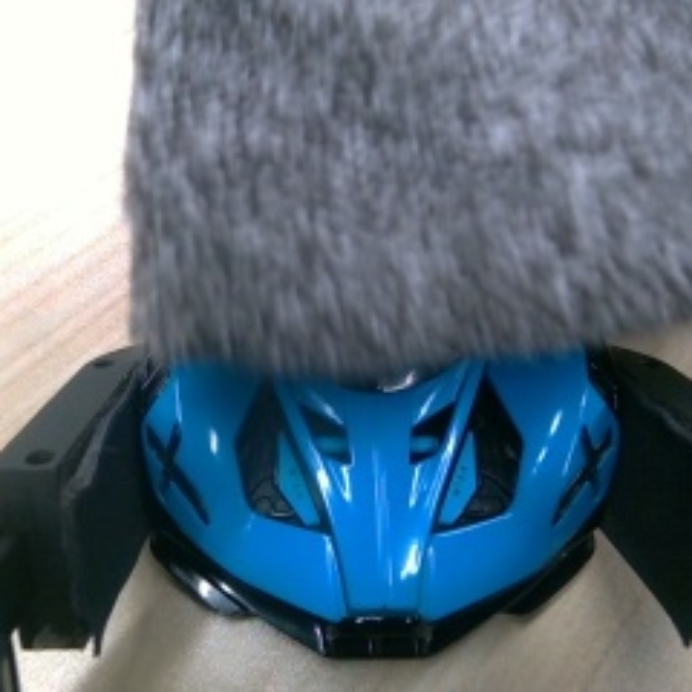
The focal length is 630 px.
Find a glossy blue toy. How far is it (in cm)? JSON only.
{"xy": [382, 506], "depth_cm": 7.4}
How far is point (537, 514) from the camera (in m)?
0.074
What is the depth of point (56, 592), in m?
0.063
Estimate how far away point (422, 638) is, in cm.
7.2
